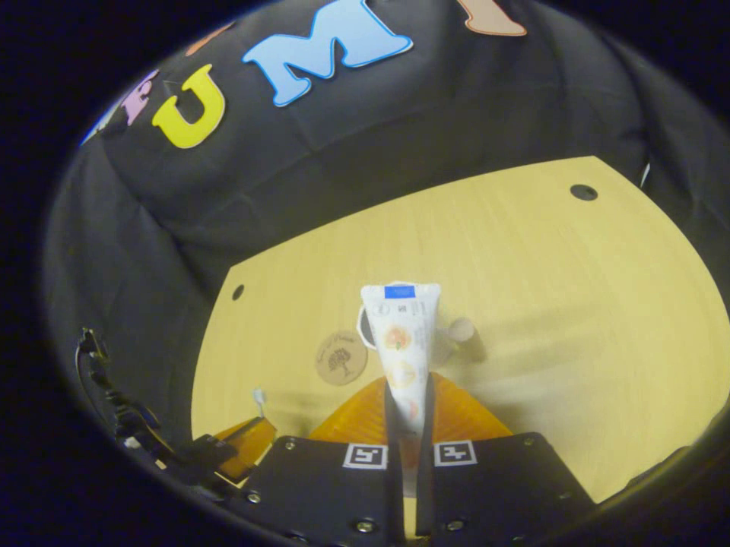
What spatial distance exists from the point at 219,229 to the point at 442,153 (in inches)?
29.32

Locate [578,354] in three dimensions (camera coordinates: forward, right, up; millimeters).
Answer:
(177, 229, -102)

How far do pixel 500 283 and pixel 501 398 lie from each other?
16.9 centimetres

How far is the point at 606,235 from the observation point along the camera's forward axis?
23.0cm

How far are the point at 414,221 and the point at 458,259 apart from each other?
15.0 centimetres

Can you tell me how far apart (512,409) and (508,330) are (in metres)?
0.107

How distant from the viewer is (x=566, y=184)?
32.8 cm

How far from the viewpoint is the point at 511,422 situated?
0.570ft

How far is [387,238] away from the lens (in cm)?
46.3

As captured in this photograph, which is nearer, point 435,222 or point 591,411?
point 591,411

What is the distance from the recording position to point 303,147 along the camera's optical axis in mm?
511

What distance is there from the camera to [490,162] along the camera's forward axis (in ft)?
1.555

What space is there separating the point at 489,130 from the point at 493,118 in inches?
1.41

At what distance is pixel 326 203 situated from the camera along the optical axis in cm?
64.1

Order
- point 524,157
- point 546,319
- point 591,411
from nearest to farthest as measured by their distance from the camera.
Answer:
point 591,411 → point 546,319 → point 524,157

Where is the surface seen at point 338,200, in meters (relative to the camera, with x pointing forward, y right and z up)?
(0.629, -0.078, 0.219)

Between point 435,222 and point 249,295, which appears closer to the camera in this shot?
point 435,222

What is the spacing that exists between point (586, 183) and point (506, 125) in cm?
23.2

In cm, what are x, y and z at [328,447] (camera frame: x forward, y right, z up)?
(6.7, -1.7, -7.1)

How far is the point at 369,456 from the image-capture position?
6.2 cm

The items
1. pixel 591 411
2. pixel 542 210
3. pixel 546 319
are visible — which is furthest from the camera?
pixel 542 210

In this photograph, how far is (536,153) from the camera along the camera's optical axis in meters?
0.422

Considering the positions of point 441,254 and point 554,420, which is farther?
point 441,254
